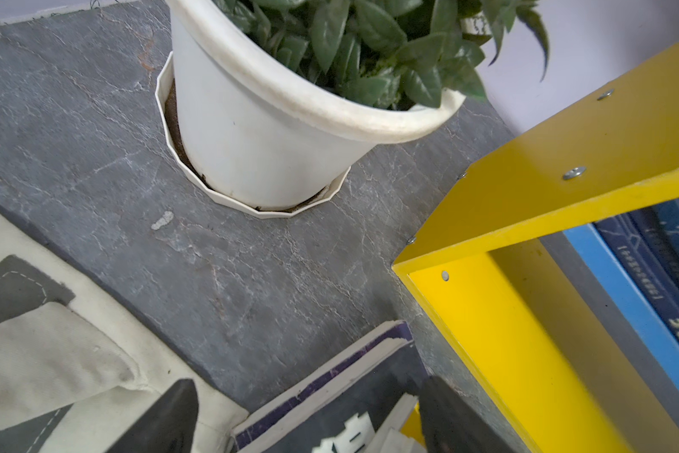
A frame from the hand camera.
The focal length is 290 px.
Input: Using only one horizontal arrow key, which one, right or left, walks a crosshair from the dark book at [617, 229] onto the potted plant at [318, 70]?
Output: left
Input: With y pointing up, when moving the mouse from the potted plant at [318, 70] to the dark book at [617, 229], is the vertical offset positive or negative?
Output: negative
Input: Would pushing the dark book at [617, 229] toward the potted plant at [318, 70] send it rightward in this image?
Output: no
